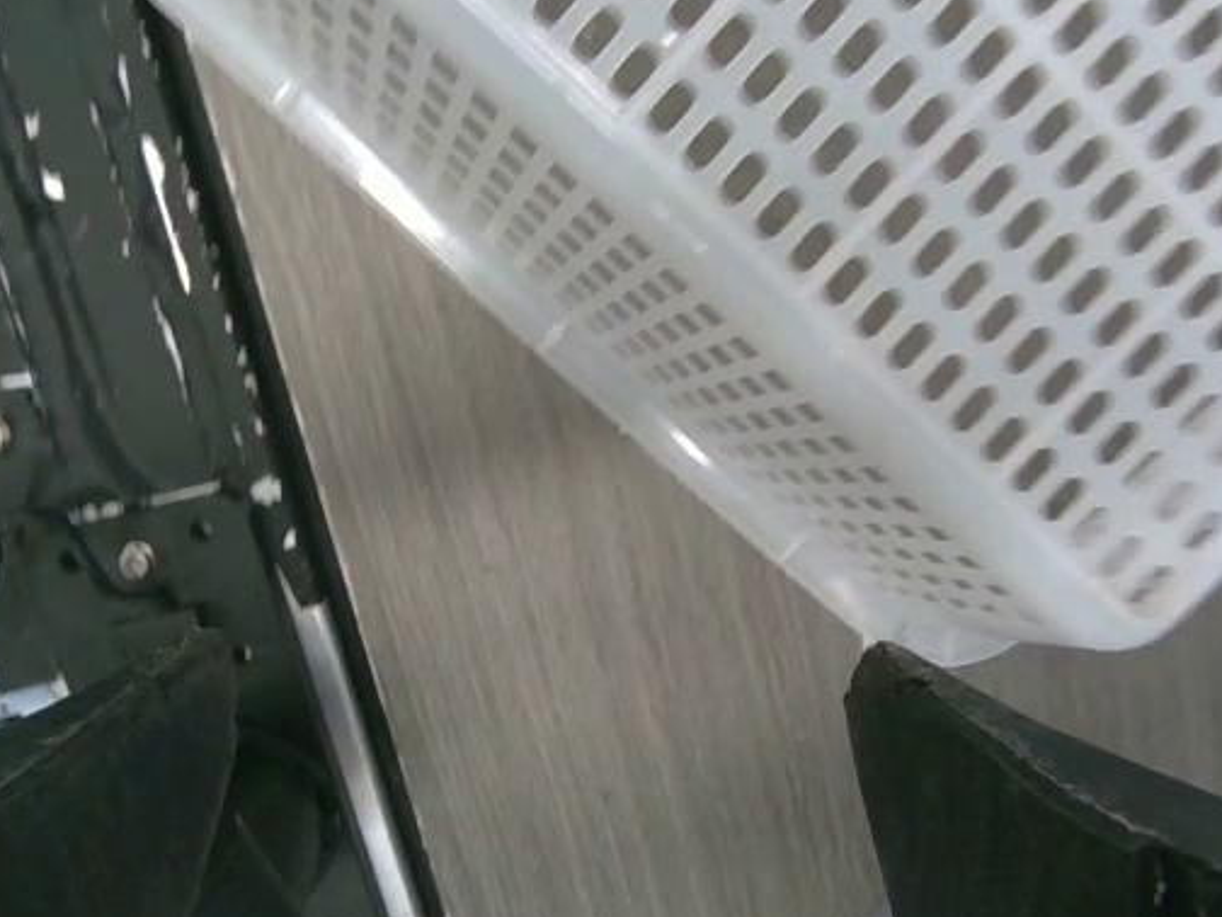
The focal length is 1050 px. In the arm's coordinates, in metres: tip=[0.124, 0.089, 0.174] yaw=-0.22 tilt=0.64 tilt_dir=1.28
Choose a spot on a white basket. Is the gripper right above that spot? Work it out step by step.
White basket: pixel (1004, 238)
Where the gripper would land: (517, 464)
Offset right in the picture ≈ 0.093 m
Offset up in the picture ≈ 0.061 m
Picture right, in the arm's axes = (cos(yaw), sin(yaw)) = (cos(-0.22), sin(-0.22)) = (0.976, -0.218)
Picture up, in the arm's axes = (-sin(yaw), cos(yaw)) = (0.218, 0.976)
Move = offset right * picture right + offset up * picture up = 0.093 * (0.976, -0.218) + 0.061 * (0.218, 0.976) = (0.104, 0.039) m
Goal = tip + move = (0.124, 0.089) + (0.104, 0.039) = (0.228, 0.128) m
Distance to move = sqrt(0.104^2 + 0.039^2) = 0.111 m
Lined up (within 0.02 m)? 0.111 >= 0.02, so no
